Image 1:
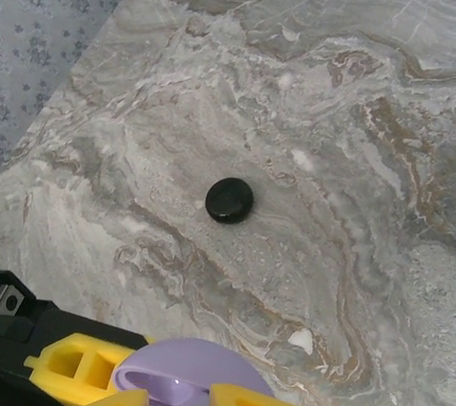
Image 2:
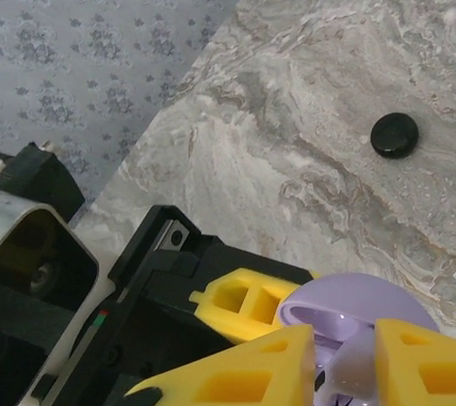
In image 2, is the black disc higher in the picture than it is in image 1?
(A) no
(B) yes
(B)

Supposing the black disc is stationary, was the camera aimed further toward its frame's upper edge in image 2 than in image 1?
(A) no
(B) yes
(A)

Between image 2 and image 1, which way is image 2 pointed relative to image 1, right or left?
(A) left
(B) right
(A)

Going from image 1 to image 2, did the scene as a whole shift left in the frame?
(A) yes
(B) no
(B)

